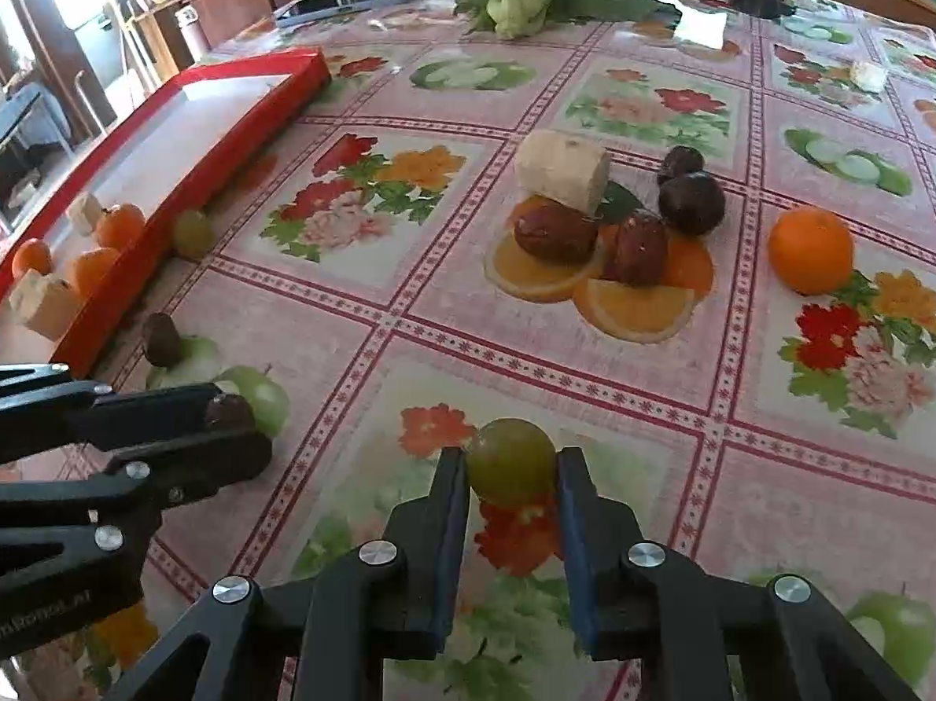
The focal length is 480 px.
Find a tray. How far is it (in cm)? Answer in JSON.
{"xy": [188, 138], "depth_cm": 29.6}
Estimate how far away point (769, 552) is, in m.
0.119
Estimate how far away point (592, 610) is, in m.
0.070
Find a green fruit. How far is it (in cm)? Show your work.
Pixel: (511, 457)
Edge pixels: (510, 418), (510, 508)
Span in pixels = 508 - 418 = 90 px
True span ~ 2.2 cm
Distance = focal length * true span / span in pixels = 480 * 2.2 / 90 = 11.7 cm
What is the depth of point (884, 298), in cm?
16.1
